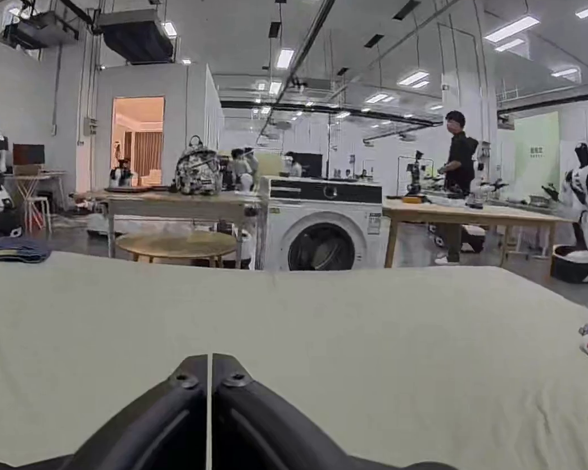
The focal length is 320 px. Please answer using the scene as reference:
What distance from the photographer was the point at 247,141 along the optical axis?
323.25 inches

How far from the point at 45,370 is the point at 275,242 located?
1258 millimetres

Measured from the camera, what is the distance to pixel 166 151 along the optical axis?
592.5 cm

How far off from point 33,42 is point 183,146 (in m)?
3.754

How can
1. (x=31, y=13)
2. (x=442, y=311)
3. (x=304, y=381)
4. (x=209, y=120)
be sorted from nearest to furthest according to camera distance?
(x=304, y=381)
(x=442, y=311)
(x=31, y=13)
(x=209, y=120)

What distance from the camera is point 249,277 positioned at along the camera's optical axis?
0.961 m

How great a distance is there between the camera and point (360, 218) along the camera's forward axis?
160.8cm

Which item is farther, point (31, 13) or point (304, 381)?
point (31, 13)

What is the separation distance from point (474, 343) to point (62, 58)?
7111 millimetres

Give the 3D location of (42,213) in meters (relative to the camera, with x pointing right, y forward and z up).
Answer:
(-3.468, 3.479, 0.277)

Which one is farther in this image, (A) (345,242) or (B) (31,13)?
(B) (31,13)

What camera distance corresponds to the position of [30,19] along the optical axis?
10.269 feet

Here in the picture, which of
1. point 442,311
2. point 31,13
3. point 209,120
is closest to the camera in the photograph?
point 442,311

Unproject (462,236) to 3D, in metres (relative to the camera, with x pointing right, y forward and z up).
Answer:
(2.369, 4.159, -0.050)

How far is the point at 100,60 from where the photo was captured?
518.6 centimetres

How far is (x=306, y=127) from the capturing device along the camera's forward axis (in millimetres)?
8190

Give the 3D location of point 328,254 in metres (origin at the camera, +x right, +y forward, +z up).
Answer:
(0.185, 1.705, -0.104)

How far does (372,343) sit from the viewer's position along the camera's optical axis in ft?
2.034

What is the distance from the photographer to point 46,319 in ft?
1.557

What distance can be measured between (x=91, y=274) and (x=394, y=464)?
84.3 cm

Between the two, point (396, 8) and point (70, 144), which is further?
point (396, 8)

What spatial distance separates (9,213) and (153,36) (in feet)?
12.655

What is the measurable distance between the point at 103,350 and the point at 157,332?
11.6cm
